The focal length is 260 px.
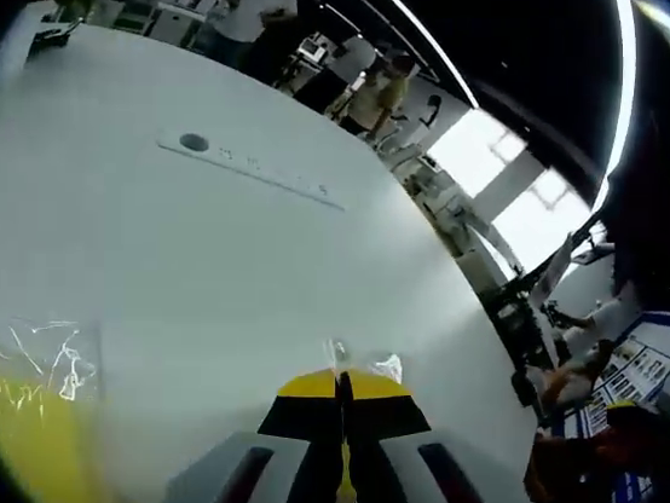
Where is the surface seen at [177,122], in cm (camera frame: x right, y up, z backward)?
(-21.6, 17.4, -26.8)

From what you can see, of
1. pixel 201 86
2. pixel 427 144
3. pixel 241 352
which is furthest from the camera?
pixel 427 144

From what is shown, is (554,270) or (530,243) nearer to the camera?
(554,270)

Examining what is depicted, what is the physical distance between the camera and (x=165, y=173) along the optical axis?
8.11 inches

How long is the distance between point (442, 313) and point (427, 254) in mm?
186

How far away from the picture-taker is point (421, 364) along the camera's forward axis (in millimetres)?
273

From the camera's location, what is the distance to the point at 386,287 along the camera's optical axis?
34.0 cm

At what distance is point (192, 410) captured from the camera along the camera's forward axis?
0.108m

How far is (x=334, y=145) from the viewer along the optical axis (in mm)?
674

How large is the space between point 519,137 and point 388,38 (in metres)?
4.277

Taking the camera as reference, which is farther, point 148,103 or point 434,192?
point 434,192

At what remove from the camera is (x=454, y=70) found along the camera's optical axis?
11.848 ft

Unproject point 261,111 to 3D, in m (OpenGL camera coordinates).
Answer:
(-0.165, 0.311, -0.496)

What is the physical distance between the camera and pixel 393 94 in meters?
1.908

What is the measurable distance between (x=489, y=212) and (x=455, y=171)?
1.166 meters

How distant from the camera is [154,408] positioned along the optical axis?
93 millimetres

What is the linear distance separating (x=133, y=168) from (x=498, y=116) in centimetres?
606.6

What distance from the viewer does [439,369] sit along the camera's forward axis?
0.291 meters

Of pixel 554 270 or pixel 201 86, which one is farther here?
pixel 554 270

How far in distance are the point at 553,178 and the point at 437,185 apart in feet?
7.799

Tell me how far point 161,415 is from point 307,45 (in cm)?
357.7

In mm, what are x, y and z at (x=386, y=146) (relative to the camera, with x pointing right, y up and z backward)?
(714, 1467, -3337)

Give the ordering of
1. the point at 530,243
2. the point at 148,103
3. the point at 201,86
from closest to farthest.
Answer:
the point at 148,103 < the point at 201,86 < the point at 530,243
